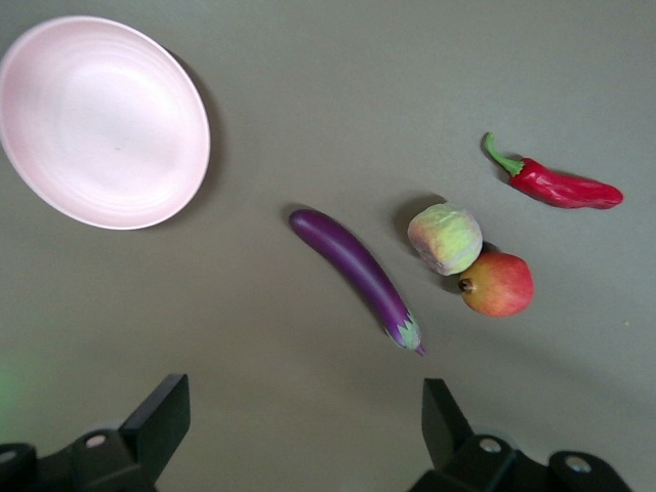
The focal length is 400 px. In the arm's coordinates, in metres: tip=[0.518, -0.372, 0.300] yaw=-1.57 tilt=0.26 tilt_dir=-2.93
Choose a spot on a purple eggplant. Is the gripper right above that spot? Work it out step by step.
Purple eggplant: at (326, 236)
Where the gripper would land: (305, 224)
Offset right in the picture ≈ 0.021 m
Offset up in the picture ≈ -0.013 m
Picture right, in the arm's axes = (cos(yaw), sin(yaw)) = (cos(-1.57), sin(-1.57)) = (0.001, -1.000)
Picture up, in the arm's axes = (-sin(yaw), cos(yaw)) = (1.000, 0.001)
Move = offset right * picture right + offset up * picture up = 0.021 * (0.001, -1.000) + (-0.013) * (1.000, 0.001) = (-0.013, -0.021) m
Goal = tip + move = (0.518, -0.372) + (-0.013, -0.021) = (0.505, -0.393) m
Length of the move = sqrt((-0.013)^2 + (-0.021)^2) = 0.025 m
Lined up (within 0.02 m)? 0.025 >= 0.02, so no
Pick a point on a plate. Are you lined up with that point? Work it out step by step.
Plate: at (106, 128)
Where the gripper would land: (305, 224)
Offset right in the picture ≈ -0.195 m
Offset up in the picture ≈ 0.100 m
Picture right, in the arm's axes = (cos(yaw), sin(yaw)) = (cos(-1.57), sin(-1.57)) = (0.001, -1.000)
Picture up, in the arm's axes = (-sin(yaw), cos(yaw)) = (1.000, 0.001)
Move = offset right * picture right + offset up * picture up = -0.195 * (0.001, -1.000) + 0.100 * (1.000, 0.001) = (0.100, 0.195) m
Goal = tip + move = (0.518, -0.372) + (0.100, 0.195) = (0.618, -0.177) m
Length of the move = sqrt(0.100^2 + 0.195^2) = 0.219 m
Lined up (within 0.02 m)? 0.219 >= 0.02, so no
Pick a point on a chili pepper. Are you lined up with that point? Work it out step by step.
Chili pepper: at (545, 185)
Where the gripper would land: (305, 224)
Offset right in the picture ≈ 0.255 m
Offset up in the picture ≈ 0.034 m
Picture right, in the arm's axes = (cos(yaw), sin(yaw)) = (cos(-1.57), sin(-1.57)) = (0.001, -1.000)
Picture up, in the arm's axes = (-sin(yaw), cos(yaw)) = (1.000, 0.001)
Move = offset right * picture right + offset up * picture up = 0.255 * (0.001, -1.000) + 0.034 * (1.000, 0.001) = (0.034, -0.255) m
Goal = tip + move = (0.518, -0.372) + (0.034, -0.255) = (0.552, -0.627) m
Length of the move = sqrt(0.034^2 + (-0.255)^2) = 0.257 m
Lined up (within 0.02 m)? 0.257 >= 0.02, so no
